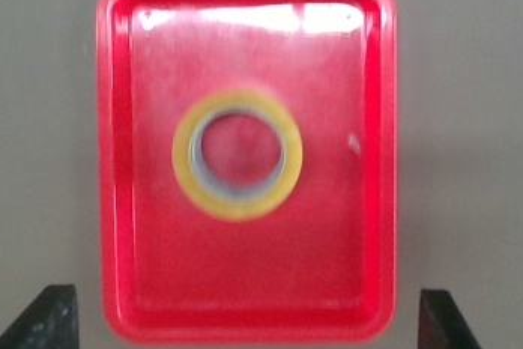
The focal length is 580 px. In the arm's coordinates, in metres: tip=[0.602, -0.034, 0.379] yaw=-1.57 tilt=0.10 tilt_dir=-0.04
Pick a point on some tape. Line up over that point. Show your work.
Tape: at (187, 166)
Spot straight below the gripper: (275, 148)
Offset right in the picture ≈ -0.076 m
Offset up in the picture ≈ -0.009 m
Picture right, in the arm's axes = (cos(yaw), sin(yaw)) = (cos(-1.57), sin(-1.57)) = (0.001, -1.000)
Picture up, in the arm's axes = (-sin(yaw), cos(yaw)) = (1.000, 0.001)
Move = offset right * picture right + offset up * picture up = -0.076 * (0.001, -1.000) + (-0.009) * (1.000, 0.001) = (-0.009, 0.076) m
New position = tip + move = (0.602, -0.034) + (-0.009, 0.076) = (0.593, 0.042) m
Distance to move = sqrt((-0.009)^2 + 0.076^2) = 0.077 m
Lined up already (within 0.02 m)? 0.077 >= 0.02, so no
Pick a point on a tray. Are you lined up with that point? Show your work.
Tray: at (242, 285)
Spot straight below the gripper: (275, 148)
Offset right in the picture ≈ -0.033 m
Offset up in the picture ≈ -0.131 m
Picture right, in the arm's axes = (cos(yaw), sin(yaw)) = (cos(-1.57), sin(-1.57)) = (0.001, -1.000)
Picture up, in the arm's axes = (-sin(yaw), cos(yaw)) = (1.000, 0.001)
Move = offset right * picture right + offset up * picture up = -0.033 * (0.001, -1.000) + (-0.131) * (1.000, 0.001) = (-0.131, 0.033) m
New position = tip + move = (0.602, -0.034) + (-0.131, 0.033) = (0.471, -0.001) m
Distance to move = sqrt((-0.131)^2 + 0.033^2) = 0.135 m
Lined up (within 0.02 m)? 0.135 >= 0.02, so no
